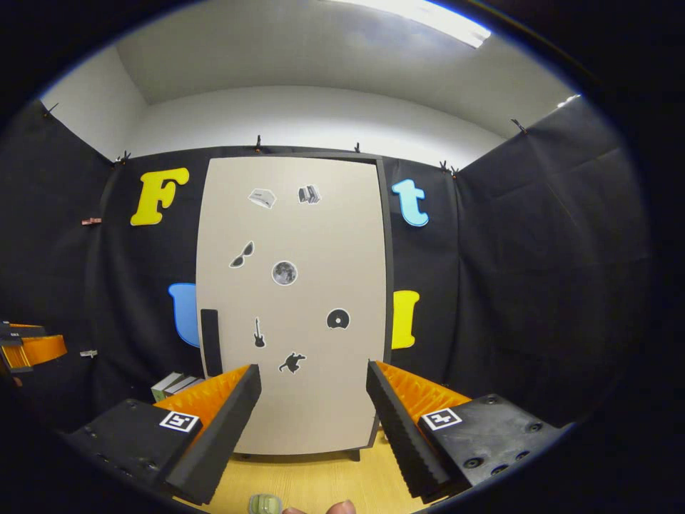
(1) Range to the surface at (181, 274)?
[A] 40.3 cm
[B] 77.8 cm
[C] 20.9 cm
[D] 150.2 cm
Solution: B
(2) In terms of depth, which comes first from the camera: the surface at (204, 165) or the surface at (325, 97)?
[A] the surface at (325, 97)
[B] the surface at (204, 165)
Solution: B
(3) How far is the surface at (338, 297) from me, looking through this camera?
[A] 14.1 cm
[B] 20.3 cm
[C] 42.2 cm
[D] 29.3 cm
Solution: C
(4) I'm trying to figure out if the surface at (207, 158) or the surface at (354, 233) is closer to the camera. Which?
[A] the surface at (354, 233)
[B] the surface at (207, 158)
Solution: A
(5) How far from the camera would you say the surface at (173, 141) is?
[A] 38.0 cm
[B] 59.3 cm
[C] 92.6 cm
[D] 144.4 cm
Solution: C
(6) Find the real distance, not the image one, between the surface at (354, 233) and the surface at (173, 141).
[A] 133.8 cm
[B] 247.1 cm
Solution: A
